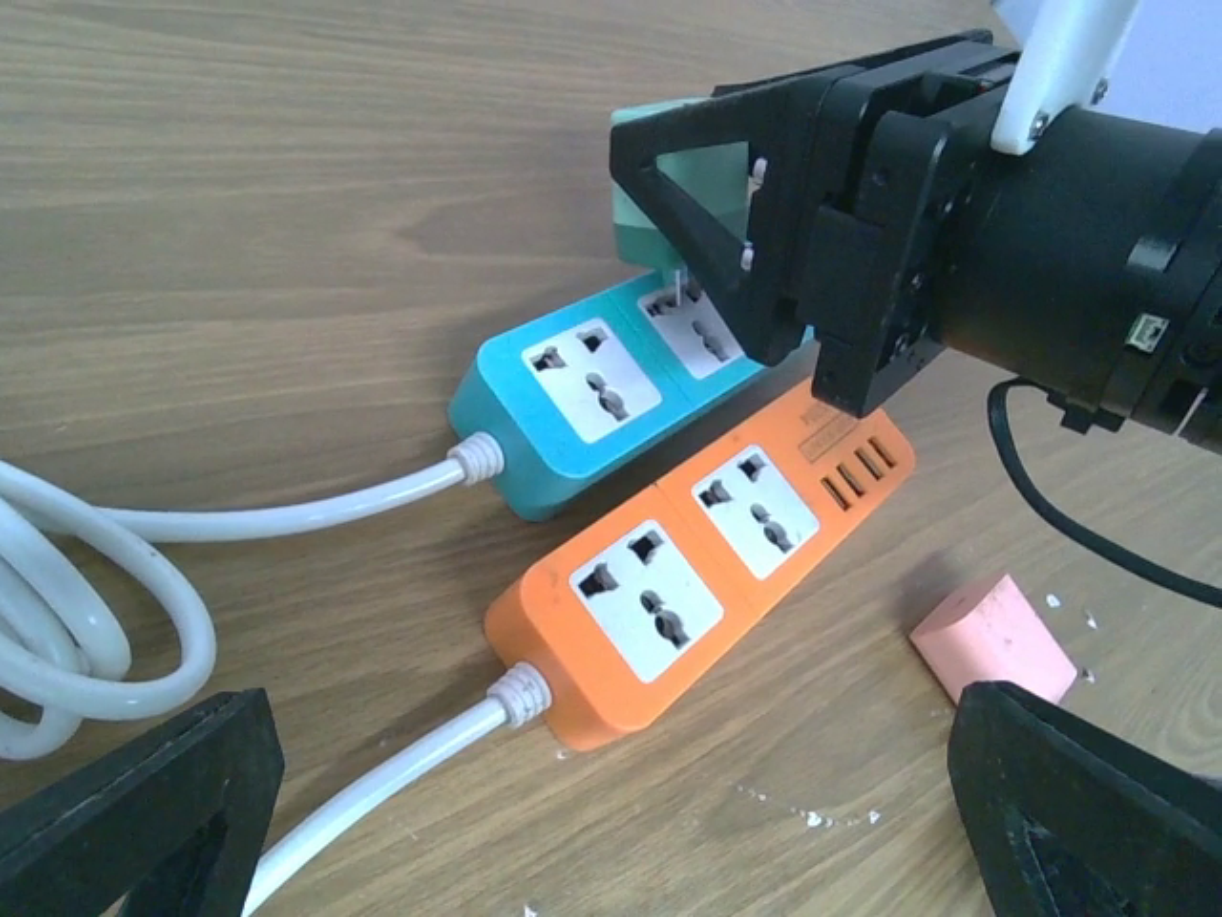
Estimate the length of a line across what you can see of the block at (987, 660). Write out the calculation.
Physical size ≈ 4.1 cm
Opposite edges: (945, 691), (1041, 621)
Size in the image = √((1041 - 945)² + (691 - 621)²) = 119 px
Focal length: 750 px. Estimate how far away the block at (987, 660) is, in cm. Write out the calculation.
Distance from the camera = focal length · physical size / size in the image = 750 · 4.1 / 119 = 25.8 cm
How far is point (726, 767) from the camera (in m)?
0.219
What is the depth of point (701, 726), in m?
0.222
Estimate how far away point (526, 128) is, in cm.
30.3
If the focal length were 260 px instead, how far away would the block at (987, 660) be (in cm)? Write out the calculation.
Distance from the camera = focal length · physical size / size in the image = 260 · 4.1 / 119 = 9.0 cm
